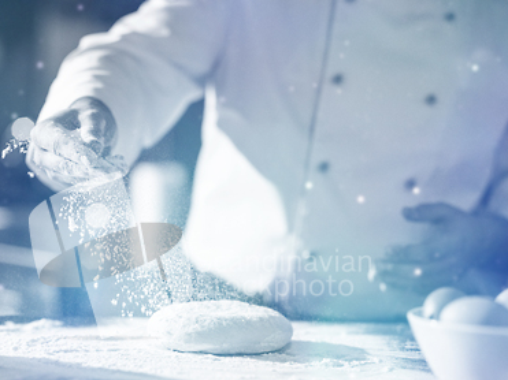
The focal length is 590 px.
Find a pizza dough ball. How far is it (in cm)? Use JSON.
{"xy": [221, 327], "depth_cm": 63.9}
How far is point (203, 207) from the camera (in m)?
0.864
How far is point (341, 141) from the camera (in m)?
0.867
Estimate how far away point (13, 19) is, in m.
0.877
